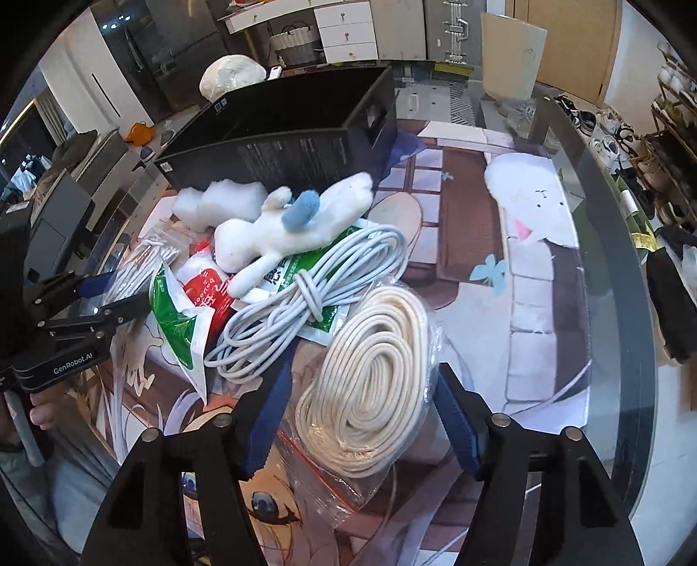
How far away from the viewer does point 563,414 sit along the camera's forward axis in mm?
107

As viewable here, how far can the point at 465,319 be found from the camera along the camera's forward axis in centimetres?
13.9

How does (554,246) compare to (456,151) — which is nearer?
(554,246)

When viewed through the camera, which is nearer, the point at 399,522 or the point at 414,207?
the point at 399,522

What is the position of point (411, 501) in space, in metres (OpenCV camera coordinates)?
(0.025, 0.099, 0.104)

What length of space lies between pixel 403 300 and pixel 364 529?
0.121m

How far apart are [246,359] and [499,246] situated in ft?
0.545

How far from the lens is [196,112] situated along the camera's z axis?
4.988 ft

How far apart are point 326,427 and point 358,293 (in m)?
0.070

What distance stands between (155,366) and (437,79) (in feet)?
5.913

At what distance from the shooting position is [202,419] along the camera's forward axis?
0.134 m

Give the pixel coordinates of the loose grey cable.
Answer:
(305, 296)

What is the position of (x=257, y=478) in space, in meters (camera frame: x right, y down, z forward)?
(-0.058, 0.098, 0.117)

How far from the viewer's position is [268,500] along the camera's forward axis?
0.363ft

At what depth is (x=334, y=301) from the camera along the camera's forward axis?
138 millimetres

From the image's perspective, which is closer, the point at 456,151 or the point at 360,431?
the point at 360,431

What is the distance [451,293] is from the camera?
0.146 metres

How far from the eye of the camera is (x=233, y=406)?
0.444 ft
